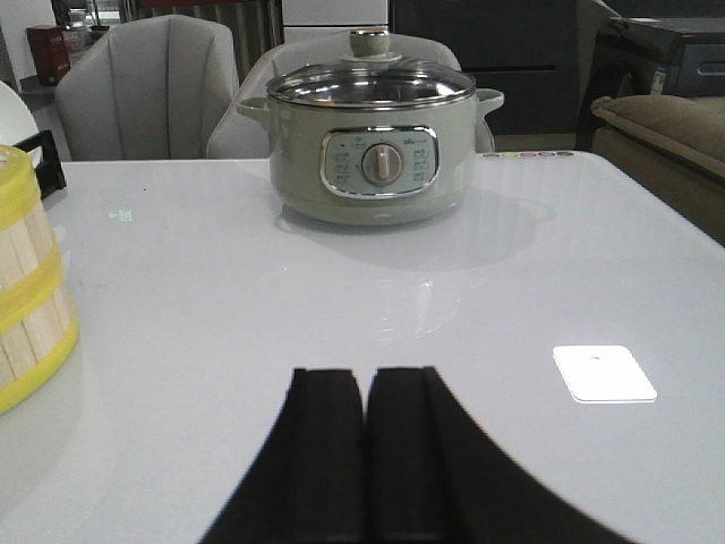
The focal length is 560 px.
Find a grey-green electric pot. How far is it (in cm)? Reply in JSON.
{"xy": [370, 129], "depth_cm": 55.0}
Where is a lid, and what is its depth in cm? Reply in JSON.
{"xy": [374, 78], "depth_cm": 61.2}
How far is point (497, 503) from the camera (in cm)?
7.5
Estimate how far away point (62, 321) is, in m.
0.425
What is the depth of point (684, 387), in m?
0.385
